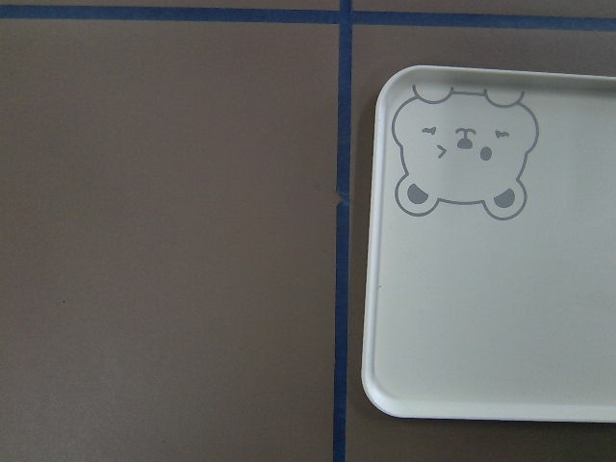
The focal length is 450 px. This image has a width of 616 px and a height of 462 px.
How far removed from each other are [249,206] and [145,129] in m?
0.10

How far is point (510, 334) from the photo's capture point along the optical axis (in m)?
0.35

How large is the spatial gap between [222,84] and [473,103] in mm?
192

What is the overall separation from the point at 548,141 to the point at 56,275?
1.297ft

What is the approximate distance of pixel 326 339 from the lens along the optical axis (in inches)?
13.93

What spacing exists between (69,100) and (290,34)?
17.4cm

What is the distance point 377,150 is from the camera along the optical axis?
34.1 centimetres

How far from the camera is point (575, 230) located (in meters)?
0.35

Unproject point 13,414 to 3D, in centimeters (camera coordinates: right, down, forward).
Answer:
(-23.4, 14.4, 35.3)

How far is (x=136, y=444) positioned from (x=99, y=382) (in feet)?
0.19

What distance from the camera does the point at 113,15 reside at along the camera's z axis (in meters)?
0.34

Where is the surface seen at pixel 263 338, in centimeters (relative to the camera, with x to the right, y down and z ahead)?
(-3.6, 8.3, 35.3)

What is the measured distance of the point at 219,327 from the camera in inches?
13.87

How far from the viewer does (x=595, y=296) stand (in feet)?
1.16

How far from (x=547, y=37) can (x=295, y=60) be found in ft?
0.64

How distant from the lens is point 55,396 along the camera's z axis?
0.35 m

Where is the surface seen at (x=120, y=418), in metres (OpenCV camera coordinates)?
(-0.149, 0.147, 0.355)

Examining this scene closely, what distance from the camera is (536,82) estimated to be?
341 mm
